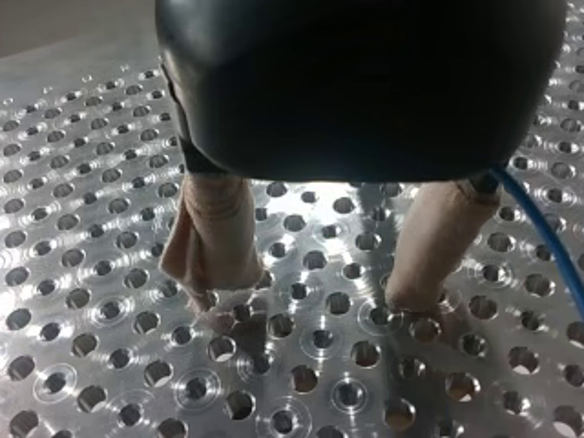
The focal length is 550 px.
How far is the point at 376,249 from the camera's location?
19.2cm

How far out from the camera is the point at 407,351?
163mm

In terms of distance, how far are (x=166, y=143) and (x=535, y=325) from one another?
166 mm

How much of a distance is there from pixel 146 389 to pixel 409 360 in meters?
0.078

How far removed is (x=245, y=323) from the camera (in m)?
0.177

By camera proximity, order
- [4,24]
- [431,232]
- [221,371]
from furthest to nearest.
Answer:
[4,24] → [221,371] → [431,232]

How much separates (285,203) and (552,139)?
10.9 cm

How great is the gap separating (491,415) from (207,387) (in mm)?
80

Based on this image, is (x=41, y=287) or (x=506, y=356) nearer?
(x=506, y=356)

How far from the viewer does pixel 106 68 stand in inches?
11.64

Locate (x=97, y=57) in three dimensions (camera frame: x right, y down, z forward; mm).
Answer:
(-105, -87, 305)

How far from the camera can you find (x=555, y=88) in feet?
0.805

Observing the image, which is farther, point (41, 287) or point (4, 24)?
point (4, 24)

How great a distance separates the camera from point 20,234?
217 millimetres

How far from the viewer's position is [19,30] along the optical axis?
5.762 ft

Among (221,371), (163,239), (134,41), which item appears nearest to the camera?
(221,371)

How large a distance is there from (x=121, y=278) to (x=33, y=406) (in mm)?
49

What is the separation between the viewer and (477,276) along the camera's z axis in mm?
180

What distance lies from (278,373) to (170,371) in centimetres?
3.3

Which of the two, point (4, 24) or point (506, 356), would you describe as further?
point (4, 24)

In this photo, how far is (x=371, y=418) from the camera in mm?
150

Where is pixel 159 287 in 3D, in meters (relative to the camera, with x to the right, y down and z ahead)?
(-0.046, 0.024, 0.191)

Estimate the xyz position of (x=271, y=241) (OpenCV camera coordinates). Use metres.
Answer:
(-0.008, 0.008, 0.200)
